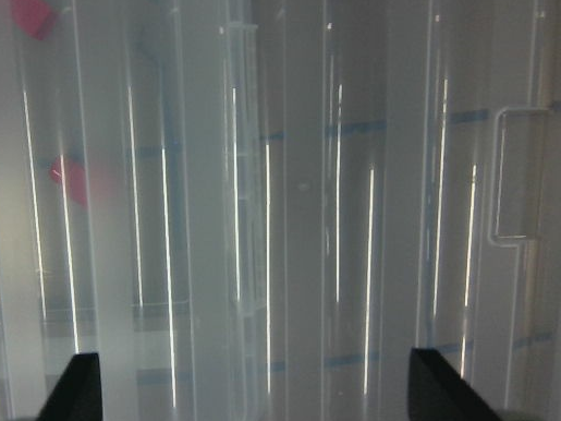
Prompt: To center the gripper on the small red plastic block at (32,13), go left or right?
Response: left

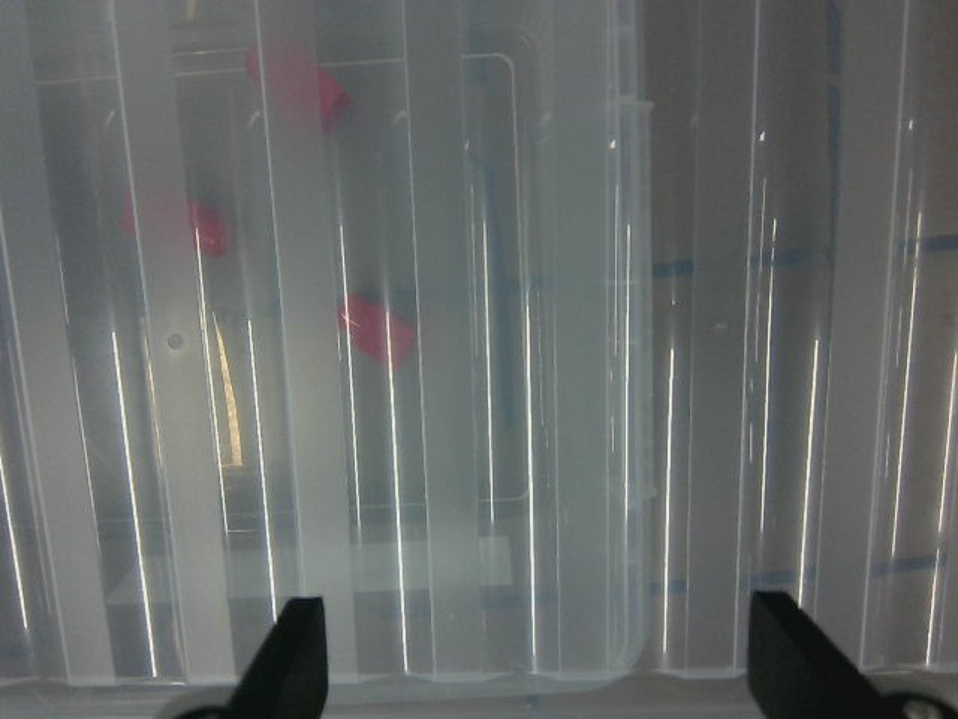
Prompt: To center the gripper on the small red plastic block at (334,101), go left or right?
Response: left

